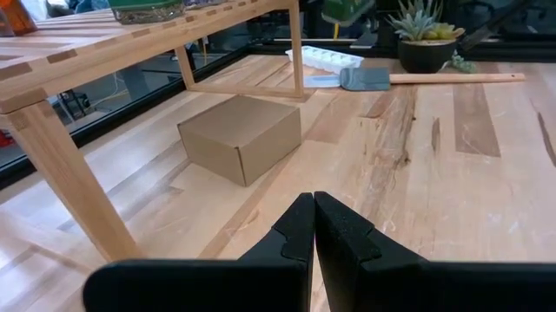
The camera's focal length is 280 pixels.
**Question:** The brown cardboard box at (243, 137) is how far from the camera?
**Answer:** The camera is 31 cm from the brown cardboard box at (243, 137).

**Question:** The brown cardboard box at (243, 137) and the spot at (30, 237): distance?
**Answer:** Around 24 cm, point to point.

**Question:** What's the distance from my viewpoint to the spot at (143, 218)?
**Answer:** I'd say 29 cm.

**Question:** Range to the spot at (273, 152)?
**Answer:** 34 cm from the camera.

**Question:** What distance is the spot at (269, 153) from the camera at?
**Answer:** The depth is 33 cm.

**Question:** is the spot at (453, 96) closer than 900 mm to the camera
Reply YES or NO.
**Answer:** YES

